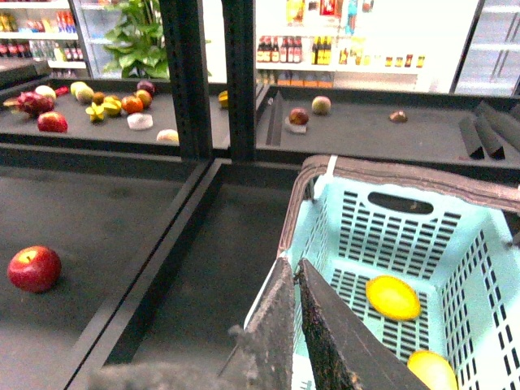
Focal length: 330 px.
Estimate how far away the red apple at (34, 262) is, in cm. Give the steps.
Real span ≈ 8.6 cm
Edges: (34, 245), (34, 292)
Span in pixels = 292 - 245 = 47 px
Distance = focal length · real span / span in pixels = 330 · 8.6 / 47 = 60.4 cm
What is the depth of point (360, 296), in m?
0.58
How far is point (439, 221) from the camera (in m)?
0.53
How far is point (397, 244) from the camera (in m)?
0.58
